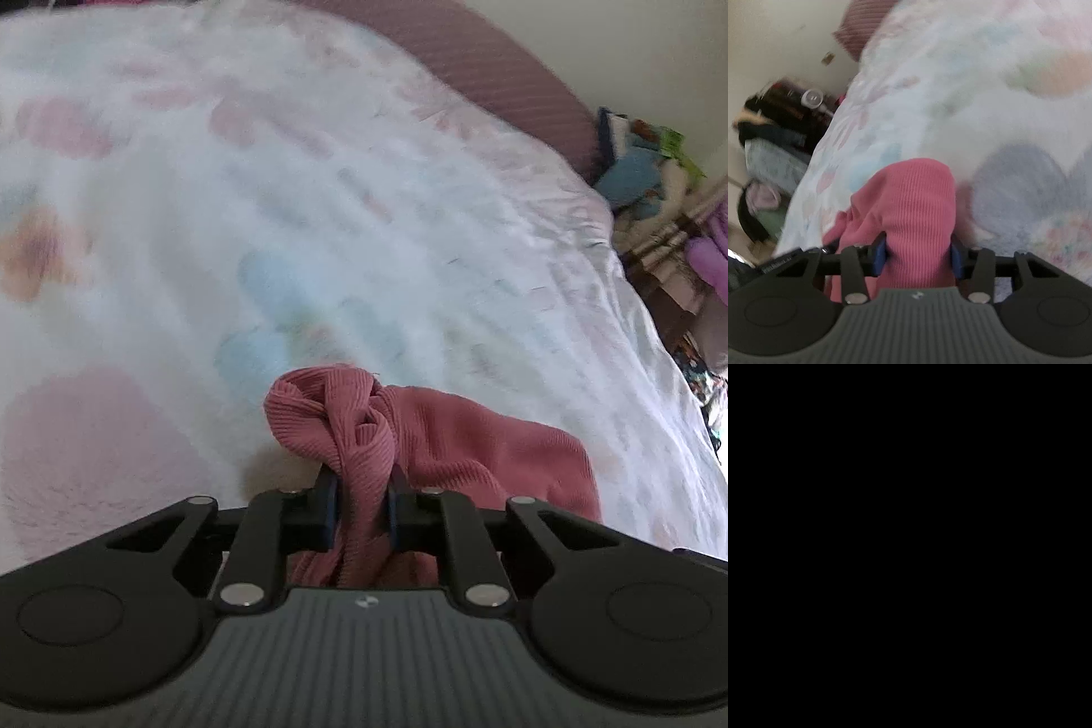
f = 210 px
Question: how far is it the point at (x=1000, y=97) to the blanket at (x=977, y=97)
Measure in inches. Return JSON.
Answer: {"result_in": 1.2}

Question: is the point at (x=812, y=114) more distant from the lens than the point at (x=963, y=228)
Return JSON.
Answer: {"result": true}

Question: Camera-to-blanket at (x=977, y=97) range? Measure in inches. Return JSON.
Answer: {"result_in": 7.5}

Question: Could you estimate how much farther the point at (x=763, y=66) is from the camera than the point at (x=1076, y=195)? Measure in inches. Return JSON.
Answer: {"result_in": 76.5}

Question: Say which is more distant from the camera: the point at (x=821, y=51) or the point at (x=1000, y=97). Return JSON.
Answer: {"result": "point at (x=821, y=51)"}

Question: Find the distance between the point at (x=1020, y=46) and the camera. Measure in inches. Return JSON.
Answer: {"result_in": 7.0}

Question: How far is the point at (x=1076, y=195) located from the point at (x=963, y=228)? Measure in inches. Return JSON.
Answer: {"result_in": 3.1}

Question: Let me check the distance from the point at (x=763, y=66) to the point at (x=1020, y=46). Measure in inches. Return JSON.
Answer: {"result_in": 125.6}

